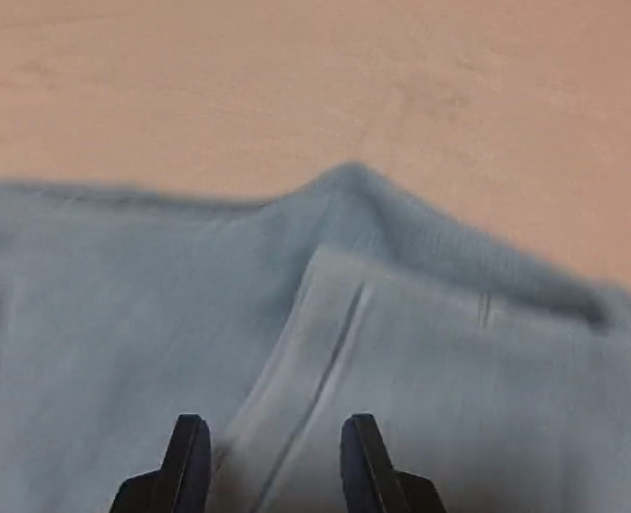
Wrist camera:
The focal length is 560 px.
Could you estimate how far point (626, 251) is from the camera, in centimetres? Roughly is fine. 17 cm
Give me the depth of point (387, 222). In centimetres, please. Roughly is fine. 16 cm
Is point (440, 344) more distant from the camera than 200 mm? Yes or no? no
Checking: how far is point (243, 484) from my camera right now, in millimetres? 122 mm
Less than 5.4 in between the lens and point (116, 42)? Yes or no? no
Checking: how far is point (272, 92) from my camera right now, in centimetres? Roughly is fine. 23 cm
